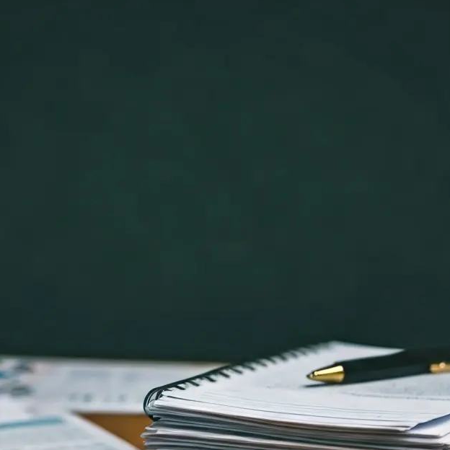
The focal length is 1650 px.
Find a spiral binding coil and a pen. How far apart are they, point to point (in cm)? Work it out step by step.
Spiral binding coil: pixel (230, 372), depth ≈ 109.1 cm
Pen: pixel (407, 364), depth ≈ 109.7 cm
Gap across the image ≈ 11.8 cm
Depth gap = 109.7 − 109.1 = 0.6 cm
Total distance = √(gap across the image² + depth gap²) = √(11.8² + 0.6²) = 11.8 cm
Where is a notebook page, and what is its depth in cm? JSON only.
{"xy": [360, 398], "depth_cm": 102.1}
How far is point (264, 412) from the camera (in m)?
0.984
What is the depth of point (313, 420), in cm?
96.8
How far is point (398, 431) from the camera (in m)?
0.945
